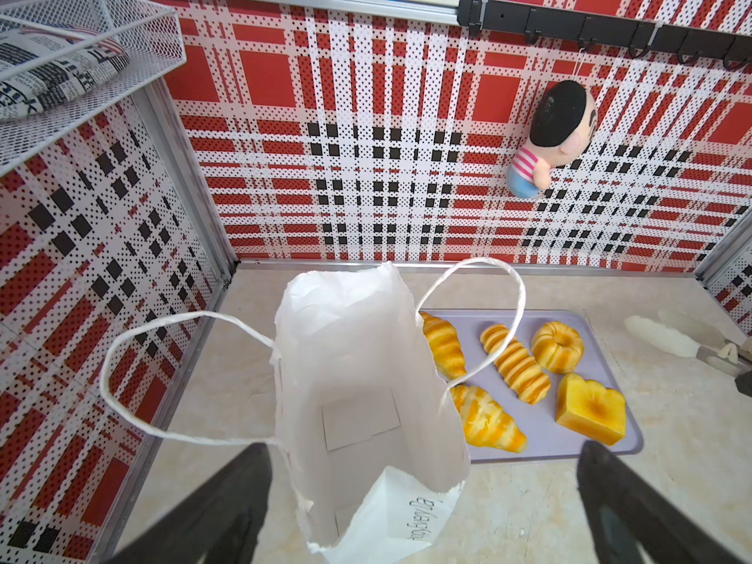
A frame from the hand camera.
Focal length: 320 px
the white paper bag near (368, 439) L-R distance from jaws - left 8 cm
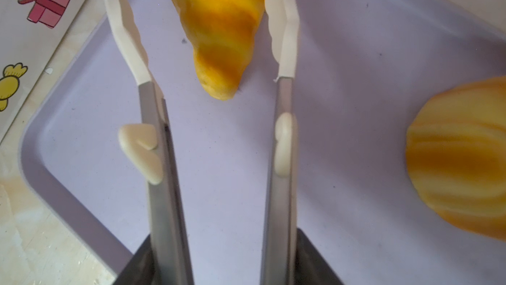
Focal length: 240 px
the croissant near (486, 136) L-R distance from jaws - right 13 cm
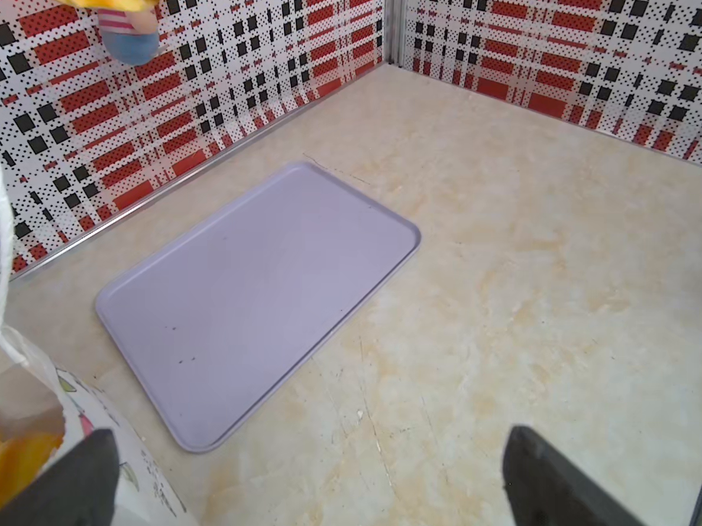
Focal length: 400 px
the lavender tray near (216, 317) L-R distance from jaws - left 11 cm
